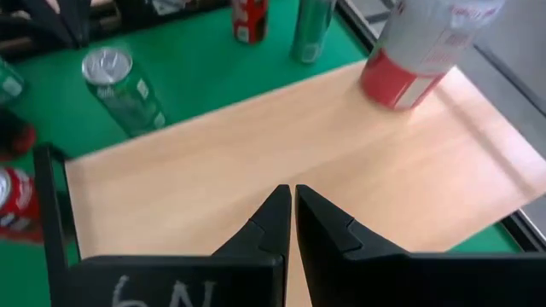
Input: From the board seen at (282, 153), how far is the spot at pixel (294, 290)?
Options: 24.2 centimeters | 11.4 centimeters
Output: 11.4 centimeters
Input: Estimate the true distance between the spot at pixel (124, 166) and the spot at pixel (443, 197).
Options: 15.5 centimeters | 28.5 centimeters
Output: 28.5 centimeters
Input: Calculate the distance from the spot at pixel (170, 148) to the spot at pixel (298, 78).
Options: 28.3 centimeters | 53.5 centimeters | 101.2 centimeters | 191.5 centimeters
Output: 28.3 centimeters
Input: What is the depth value of the board seen at (282, 153)?
Options: 25.7 centimeters | 15.1 centimeters
Output: 25.7 centimeters
Input: I need to know if the spot at pixel (443, 197) is closer than 10 centimeters to the camera.
Options: No | Yes
Output: No
